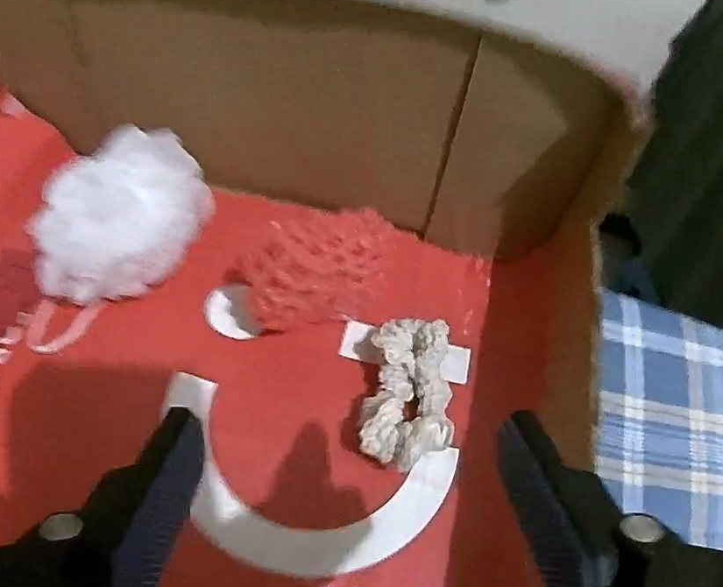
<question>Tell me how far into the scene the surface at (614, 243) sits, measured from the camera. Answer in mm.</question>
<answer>About 1192 millimeters.</answer>
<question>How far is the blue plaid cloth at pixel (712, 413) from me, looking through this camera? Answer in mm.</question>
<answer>About 271 millimeters.</answer>
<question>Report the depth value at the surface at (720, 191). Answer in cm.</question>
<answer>About 72.1 centimeters.</answer>
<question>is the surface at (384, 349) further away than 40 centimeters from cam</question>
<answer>No.</answer>
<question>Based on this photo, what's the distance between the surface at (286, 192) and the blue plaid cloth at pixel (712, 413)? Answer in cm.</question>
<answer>About 29.0 centimeters.</answer>
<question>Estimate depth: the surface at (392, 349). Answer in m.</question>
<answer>About 0.243 meters.</answer>
